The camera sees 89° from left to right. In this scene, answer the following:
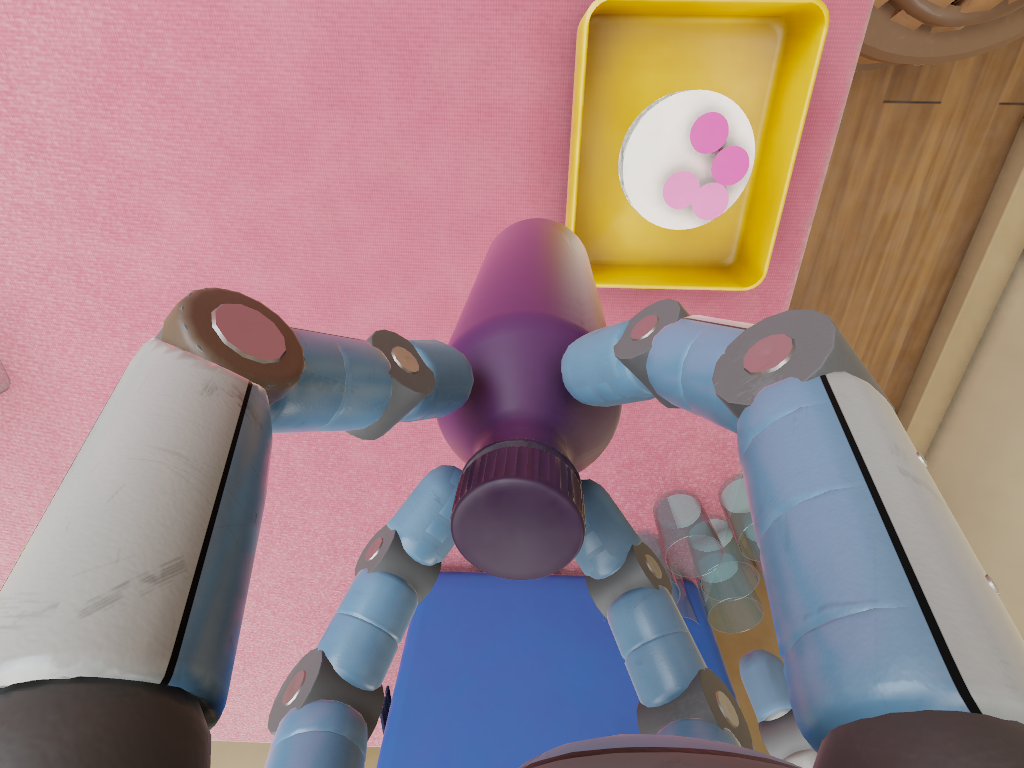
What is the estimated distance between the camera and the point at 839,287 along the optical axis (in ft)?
4.269

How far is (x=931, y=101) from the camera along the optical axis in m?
1.106

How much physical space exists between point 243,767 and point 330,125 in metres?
2.071

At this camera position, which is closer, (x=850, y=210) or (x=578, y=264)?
(x=578, y=264)

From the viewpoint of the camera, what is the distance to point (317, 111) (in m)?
0.484

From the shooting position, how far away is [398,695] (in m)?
0.594

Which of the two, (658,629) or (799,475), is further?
(658,629)

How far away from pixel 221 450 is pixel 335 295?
1.748ft

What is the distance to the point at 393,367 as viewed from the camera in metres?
0.120

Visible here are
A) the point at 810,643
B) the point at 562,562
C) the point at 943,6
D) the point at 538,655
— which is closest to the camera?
the point at 810,643

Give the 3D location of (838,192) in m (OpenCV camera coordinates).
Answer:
(0.744, -0.437, 1.197)

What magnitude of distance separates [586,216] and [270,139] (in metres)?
0.310

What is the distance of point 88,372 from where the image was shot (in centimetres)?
62.3

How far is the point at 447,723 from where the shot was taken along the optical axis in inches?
22.26

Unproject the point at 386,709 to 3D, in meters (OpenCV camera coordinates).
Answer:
(-0.160, 0.416, 0.671)

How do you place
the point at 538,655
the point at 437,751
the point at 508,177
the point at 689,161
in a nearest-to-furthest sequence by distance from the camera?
the point at 689,161
the point at 508,177
the point at 437,751
the point at 538,655

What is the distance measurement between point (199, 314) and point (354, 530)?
70.5 cm

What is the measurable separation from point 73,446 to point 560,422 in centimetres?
78.1

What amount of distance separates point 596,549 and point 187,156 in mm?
552

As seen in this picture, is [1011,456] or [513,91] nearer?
[513,91]

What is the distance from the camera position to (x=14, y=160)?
0.512 metres

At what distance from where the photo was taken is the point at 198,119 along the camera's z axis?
1.608 ft

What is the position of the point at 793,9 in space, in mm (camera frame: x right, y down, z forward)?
(217, -289, 405)
